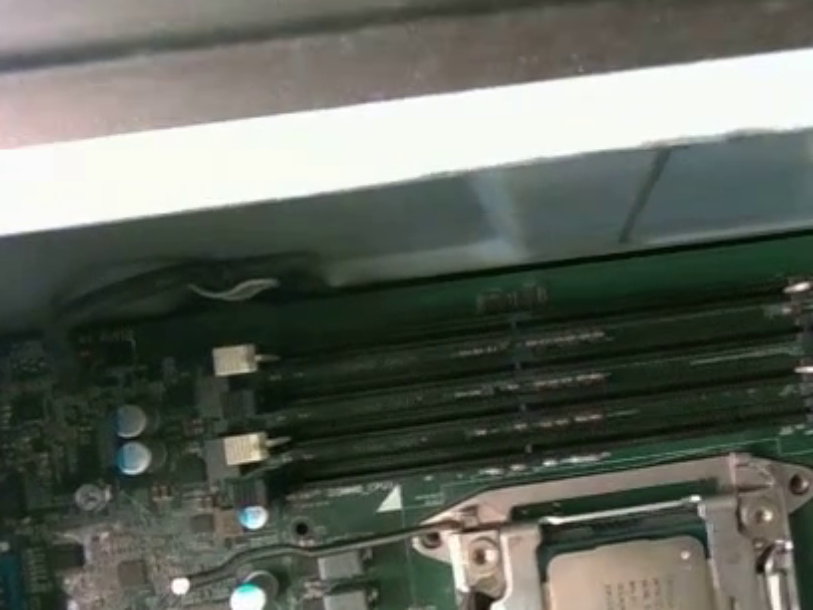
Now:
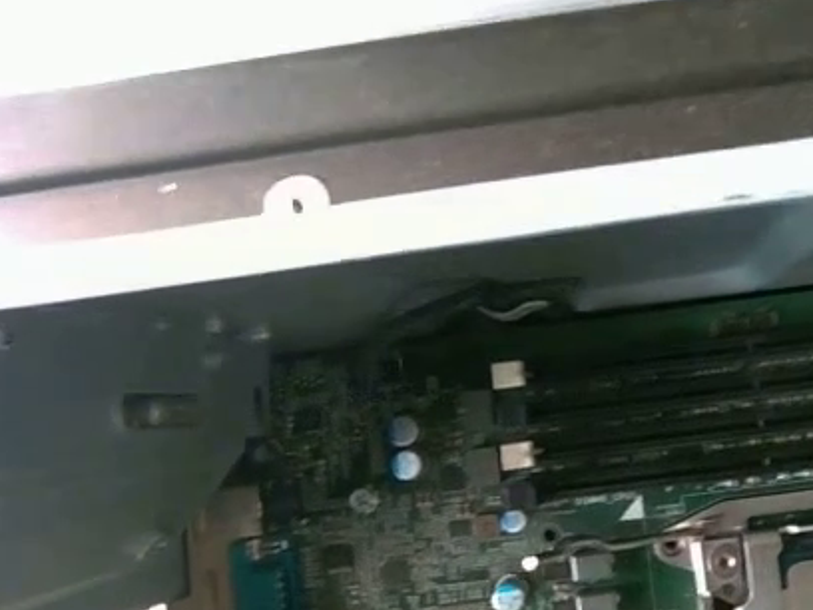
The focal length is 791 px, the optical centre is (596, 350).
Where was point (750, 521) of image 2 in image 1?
[514, 511]
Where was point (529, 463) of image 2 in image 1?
[259, 456]
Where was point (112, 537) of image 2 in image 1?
out of view
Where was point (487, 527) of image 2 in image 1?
[230, 522]
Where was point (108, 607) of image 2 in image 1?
out of view
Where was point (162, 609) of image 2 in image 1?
out of view
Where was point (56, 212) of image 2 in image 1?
out of view
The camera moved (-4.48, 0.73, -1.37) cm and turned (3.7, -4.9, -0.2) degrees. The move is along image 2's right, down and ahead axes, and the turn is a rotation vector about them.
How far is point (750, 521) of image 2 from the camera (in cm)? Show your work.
Same point in image 1: (514, 511)
Lens distortion: small
Without the rotation = (514, 511) rotated by (-3.7, 4.9, 0.2) degrees = (581, 564)
Disparity in x = 581 − 750 = -169 px
Pixels from centre = 581 − 596 = -15 px
Depth = (focal length × move right − pixels from centre × move ahead) ÷ disparity = (791 × (-4.48) − (-15) × (-1.37)) ÷ (-169) = (-3543.68 − 20.55) ÷ (-169) = -3564.23 ÷ (-169) = 21.1 cm
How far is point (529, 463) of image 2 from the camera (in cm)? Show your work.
Same point in image 1: (259, 456)
Lens distortion: small
Without the rotation = (259, 456) rotated by (-3.7, 4.9, 0.2) degrees = (333, 503)
Disparity in x = 333 − 529 = -196 px
Pixels from centre = 333 − 596 = -263 px
Depth = (focal length × move right − pixels from centre × move ahead) ÷ disparity = (791 × (-4.48) − (-263) × (-1.37)) ÷ (-196) = (-3543.68 − 360.31) ÷ (-196) = -3903.99 ÷ (-196) = 19.9 cm
